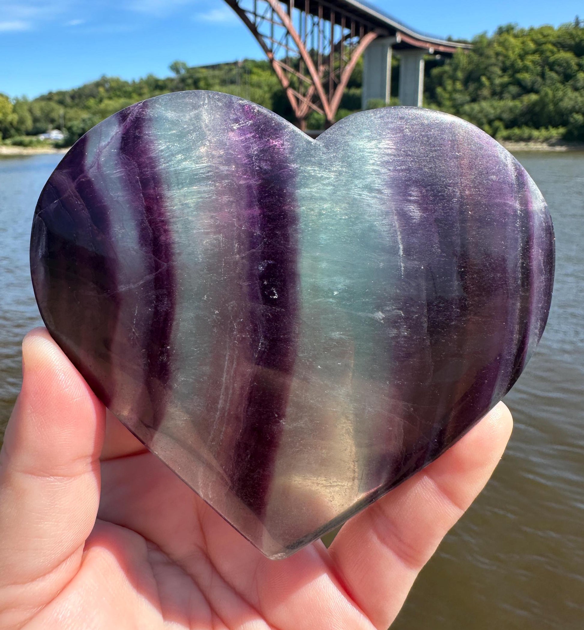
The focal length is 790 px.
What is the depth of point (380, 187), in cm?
15.9
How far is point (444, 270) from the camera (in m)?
0.16
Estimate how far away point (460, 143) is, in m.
0.16
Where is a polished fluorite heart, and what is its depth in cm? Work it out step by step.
Position in the image: (291, 295)
Edges: (31, 265), (544, 322)
Size in pixels = √((544 − 31)² + (322 − 265)²) = 516 px
True size ≈ 10.4 cm
Distance = focal length × true size ÷ size in pixels = 790 × 10.4 ÷ 516 = 15.9 cm
